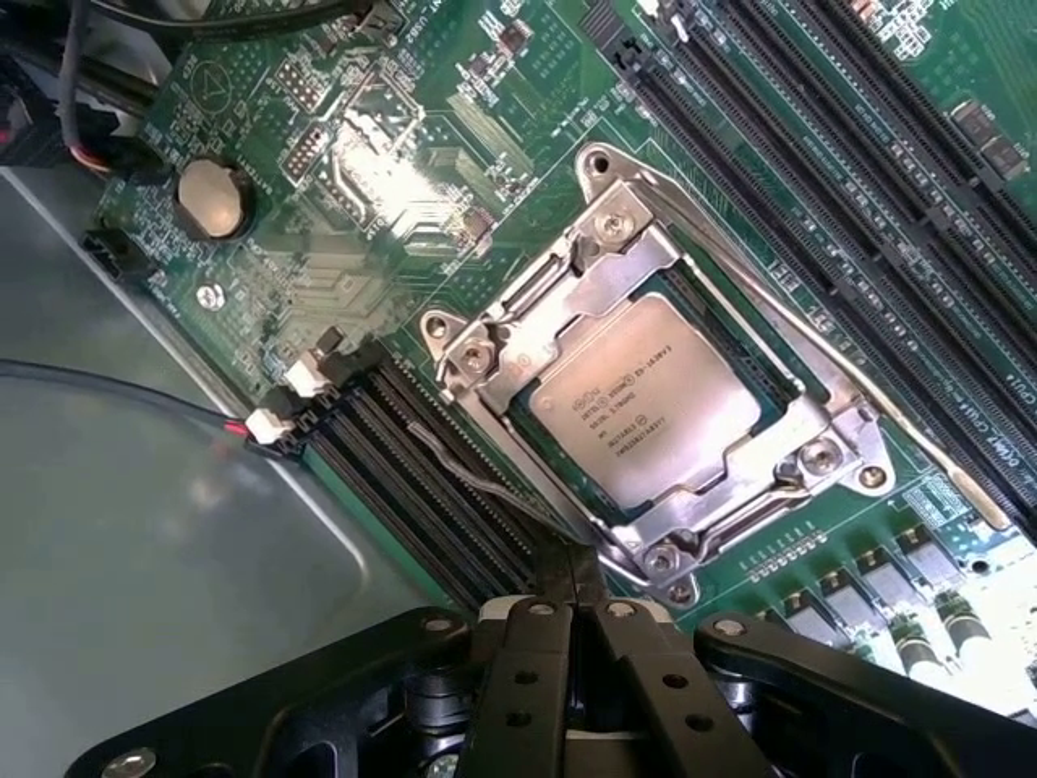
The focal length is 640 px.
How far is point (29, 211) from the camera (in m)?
0.180
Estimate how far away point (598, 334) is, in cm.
14.8
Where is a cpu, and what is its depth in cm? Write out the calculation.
Position in the image: (648, 404)
Edge pixels: (582, 339), (713, 478)
Size in the image = √((713 − 582)² + (478 − 339)²) = 191 px
Actual size ≈ 4.6 cm
Distance from the camera = focal length × actual size / size in the image = 640 × 4.6 / 191 = 15.4 cm
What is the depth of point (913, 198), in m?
0.126
